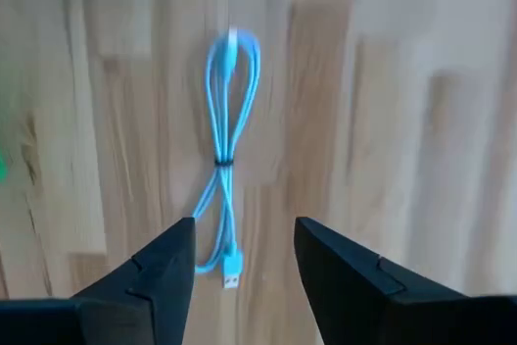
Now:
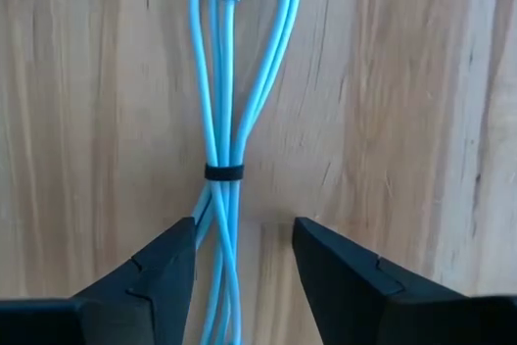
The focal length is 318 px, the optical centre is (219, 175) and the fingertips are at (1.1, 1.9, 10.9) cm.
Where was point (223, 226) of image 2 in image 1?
[224, 188]
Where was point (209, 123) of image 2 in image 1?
[216, 137]
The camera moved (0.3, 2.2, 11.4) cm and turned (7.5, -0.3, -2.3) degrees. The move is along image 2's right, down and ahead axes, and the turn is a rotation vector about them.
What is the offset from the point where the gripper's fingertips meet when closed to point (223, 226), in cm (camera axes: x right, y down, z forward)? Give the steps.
In image 1: (224, 188)
Lens distortion: small
Without the rotation = (224, 188) rotated by (-7.5, 0.3, 2.3) degrees = (224, 230)
Disparity in y = 230 - 226 = 4 px, too small to triangulate
Depth by eye ~ 10.7 cm
Right of the camera = (x - centre x) * depth / focal length = (223 - 219) * 10.7 / 318 = 0.1 cm
Down from the camera = (y - centre y) * depth / focal length = (226 - 175) * 10.7 / 318 = 1.7 cm
From the fingertips = (right, down, depth) - fingertips = (0.1, 1.7, 10.7) - (1.1, 1.9, 10.9) = (-1.0, -0.2, -0.2) cm
Would the fingertips close on that exact spot? yes
